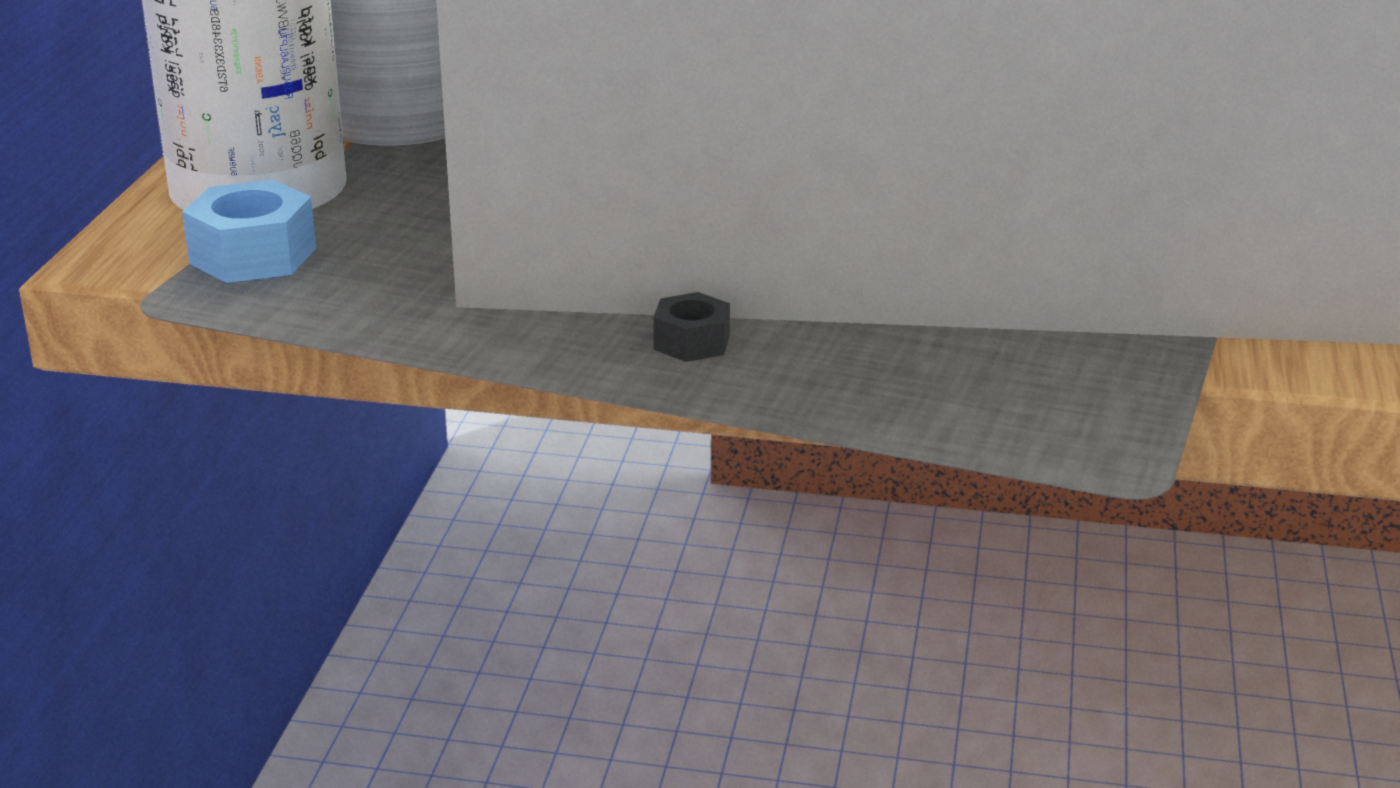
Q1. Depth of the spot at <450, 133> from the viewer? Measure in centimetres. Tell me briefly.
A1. About 53.5 centimeters from the camera.

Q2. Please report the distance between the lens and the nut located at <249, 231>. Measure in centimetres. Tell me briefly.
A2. The depth is 56.8 centimeters.

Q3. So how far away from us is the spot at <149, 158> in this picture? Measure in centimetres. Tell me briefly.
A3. 130.8 centimeters, roughly.

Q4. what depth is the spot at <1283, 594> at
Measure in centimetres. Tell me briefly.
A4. 183.2 centimeters, roughly.

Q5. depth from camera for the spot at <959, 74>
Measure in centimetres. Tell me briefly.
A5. The spot at <959, 74> sits about 51.5 centimeters away.

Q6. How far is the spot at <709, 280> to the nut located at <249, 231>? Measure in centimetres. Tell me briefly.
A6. They're about 13.3 centimeters apart.

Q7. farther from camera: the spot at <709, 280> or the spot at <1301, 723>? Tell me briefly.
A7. The spot at <1301, 723>, I'd say.

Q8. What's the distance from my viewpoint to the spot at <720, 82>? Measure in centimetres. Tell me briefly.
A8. The spot at <720, 82> sits about 52.2 centimeters away.

